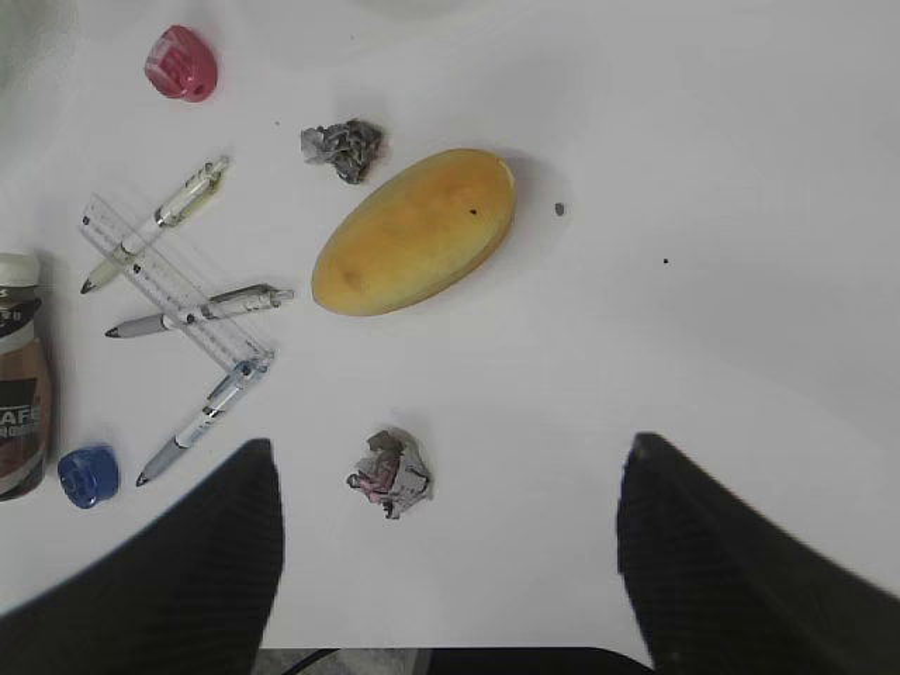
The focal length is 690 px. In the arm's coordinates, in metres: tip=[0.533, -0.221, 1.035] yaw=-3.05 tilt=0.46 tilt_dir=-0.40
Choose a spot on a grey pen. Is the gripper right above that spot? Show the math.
Grey pen: pixel (255, 298)
Going straight down, the gripper lands at: (633, 263)
Error right in the picture ≈ -0.221 m
Error up in the picture ≈ -0.032 m
Picture right, in the arm's axes = (cos(yaw), sin(yaw)) = (cos(-3.05), sin(-3.05)) = (-0.996, -0.091)
Picture up, in the arm's axes = (-sin(yaw), cos(yaw)) = (0.091, -0.996)
Move = error right × picture right + error up × picture up = -0.221 × (-0.996, -0.091) + (-0.032) × (0.091, -0.996) = (0.217, 0.052) m
New position = tip + move = (0.533, -0.221) + (0.217, 0.052) = (0.750, -0.169) m
Length of the move = √(0.217² + 0.052²) = 0.223 m
Lined up (within 0.02 m)? 0.223 ≥ 0.02, so no
